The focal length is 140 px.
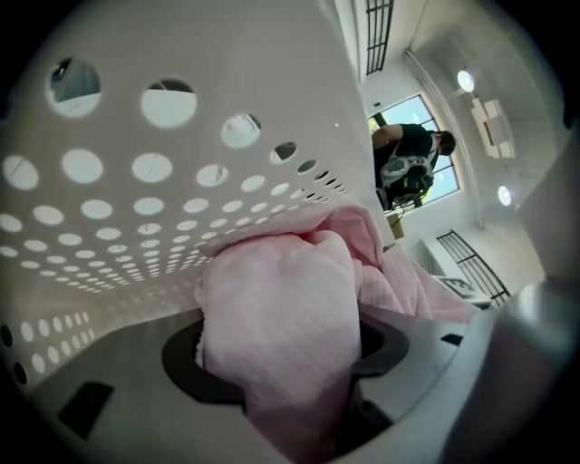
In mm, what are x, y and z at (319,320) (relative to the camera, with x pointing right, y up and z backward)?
(15, -42, -58)

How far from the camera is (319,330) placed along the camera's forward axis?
0.056 m

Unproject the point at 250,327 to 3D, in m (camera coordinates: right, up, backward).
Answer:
(-0.017, -0.043, -0.053)

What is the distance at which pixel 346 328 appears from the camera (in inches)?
2.27

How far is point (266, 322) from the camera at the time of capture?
0.184ft

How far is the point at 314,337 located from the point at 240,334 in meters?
0.034

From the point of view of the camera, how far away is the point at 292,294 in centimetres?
6.5

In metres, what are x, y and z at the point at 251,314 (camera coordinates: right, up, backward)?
(-0.017, -0.038, -0.057)

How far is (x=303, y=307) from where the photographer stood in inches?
2.40

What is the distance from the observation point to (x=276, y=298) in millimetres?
63

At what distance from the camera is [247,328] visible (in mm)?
52

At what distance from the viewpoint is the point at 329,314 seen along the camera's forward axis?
0.197 ft

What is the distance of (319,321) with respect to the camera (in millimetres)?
58
